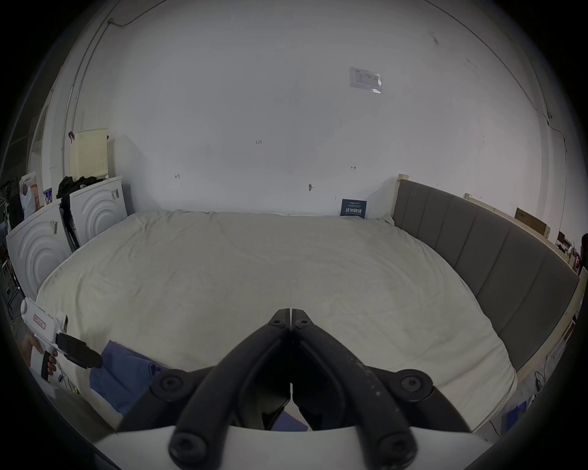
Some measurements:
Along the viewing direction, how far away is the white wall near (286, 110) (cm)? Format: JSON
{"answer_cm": 88.9}
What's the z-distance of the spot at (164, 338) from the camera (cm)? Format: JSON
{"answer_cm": 27.5}
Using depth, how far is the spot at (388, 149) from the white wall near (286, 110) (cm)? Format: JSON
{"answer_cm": 70.7}
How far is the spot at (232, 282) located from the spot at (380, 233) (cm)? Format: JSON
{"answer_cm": 74.9}
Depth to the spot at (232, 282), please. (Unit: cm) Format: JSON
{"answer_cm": 48.0}
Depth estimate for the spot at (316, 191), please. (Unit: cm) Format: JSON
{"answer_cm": 109.9}
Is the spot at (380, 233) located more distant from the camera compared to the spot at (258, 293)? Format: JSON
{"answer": true}
